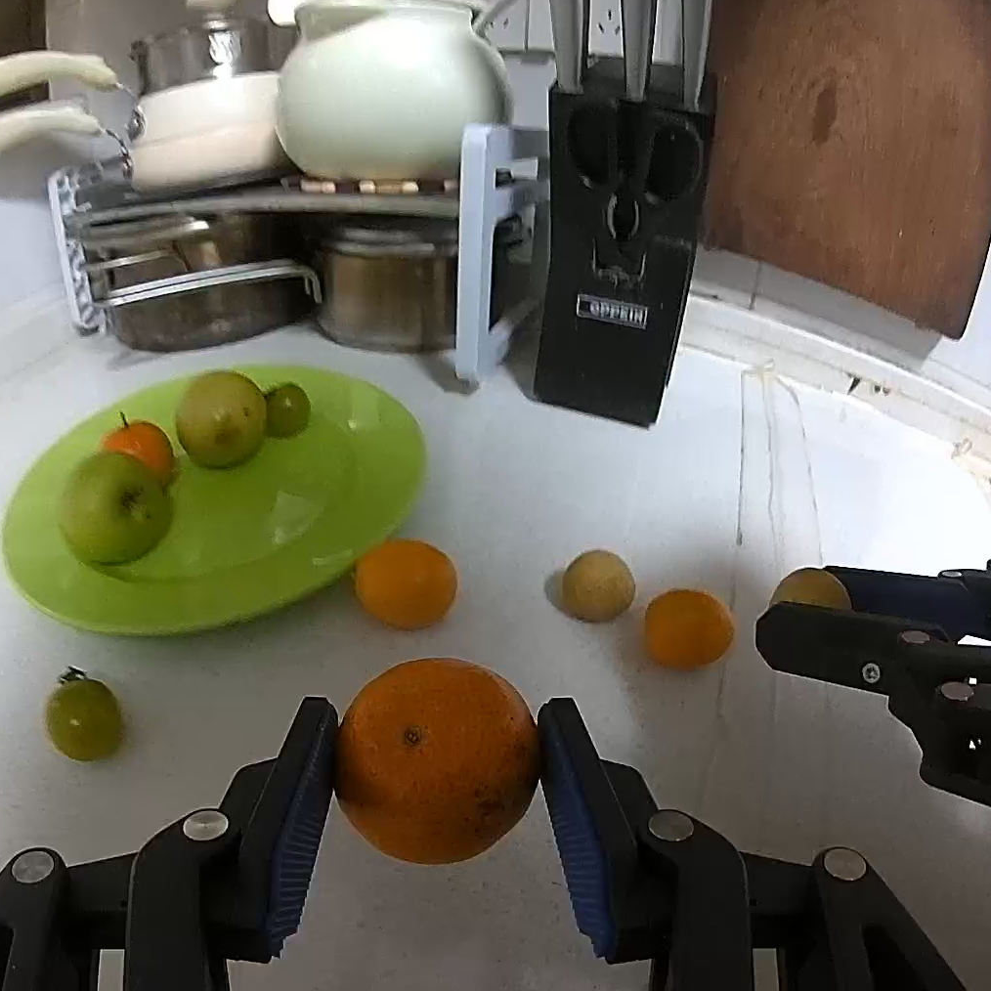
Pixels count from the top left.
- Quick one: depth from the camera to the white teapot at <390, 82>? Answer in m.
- The camera is 0.258 m from the white teapot at <390, 82>.
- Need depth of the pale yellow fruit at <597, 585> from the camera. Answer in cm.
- 22.5 cm.
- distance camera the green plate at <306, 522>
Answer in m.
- 0.269 m or so.
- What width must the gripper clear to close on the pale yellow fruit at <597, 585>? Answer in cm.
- I'd estimate 2.9 cm.
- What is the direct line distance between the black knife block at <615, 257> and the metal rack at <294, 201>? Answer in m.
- Looks like 0.198 m.
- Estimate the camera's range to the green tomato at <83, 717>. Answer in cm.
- Close to 17.1 cm.
